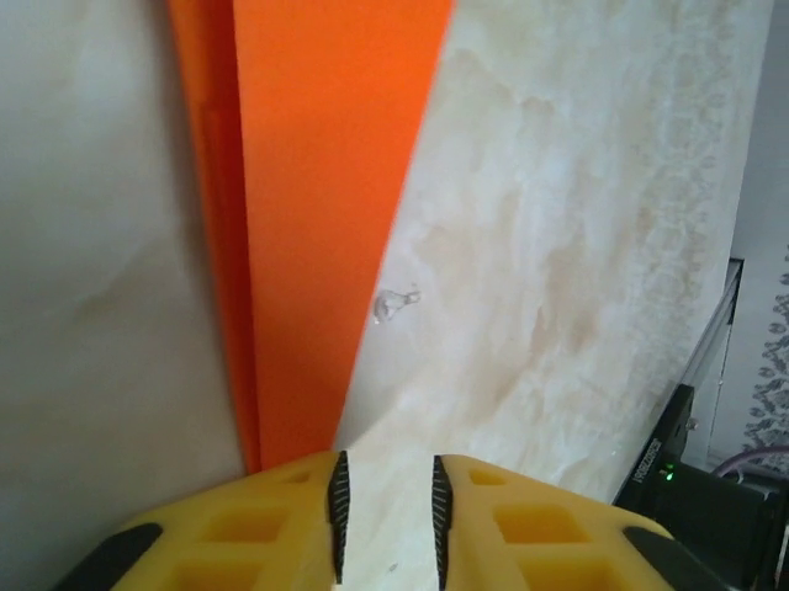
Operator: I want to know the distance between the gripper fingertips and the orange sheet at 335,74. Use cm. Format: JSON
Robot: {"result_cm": 7.1}
